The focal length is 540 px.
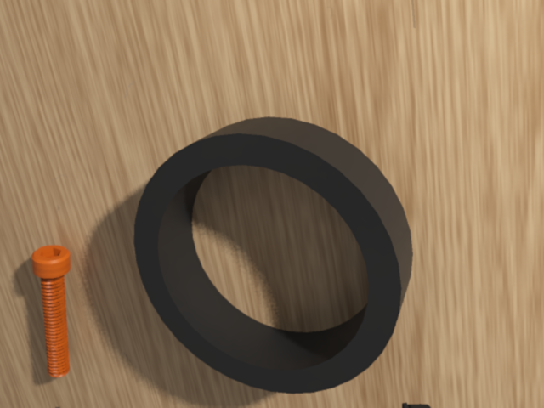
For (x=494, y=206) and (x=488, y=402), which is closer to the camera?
(x=494, y=206)

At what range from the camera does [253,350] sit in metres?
0.202

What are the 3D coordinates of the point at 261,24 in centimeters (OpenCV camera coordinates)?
(-0.3, -5.8, 17.3)

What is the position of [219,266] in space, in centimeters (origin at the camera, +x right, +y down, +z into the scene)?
(-2.1, 2.5, 21.5)

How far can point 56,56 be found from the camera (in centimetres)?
20.8

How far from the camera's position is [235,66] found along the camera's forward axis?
182 mm

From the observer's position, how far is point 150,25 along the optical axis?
18.8 cm

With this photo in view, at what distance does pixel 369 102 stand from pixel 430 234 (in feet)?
0.158

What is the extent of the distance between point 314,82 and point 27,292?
181 mm

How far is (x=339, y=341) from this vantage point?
18.9 cm

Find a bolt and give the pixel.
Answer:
(54, 304)

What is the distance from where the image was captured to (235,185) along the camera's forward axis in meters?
0.199

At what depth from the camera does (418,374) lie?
19.8cm

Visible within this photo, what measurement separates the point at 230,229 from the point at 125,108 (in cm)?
6.1

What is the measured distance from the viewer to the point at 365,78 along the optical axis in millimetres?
167
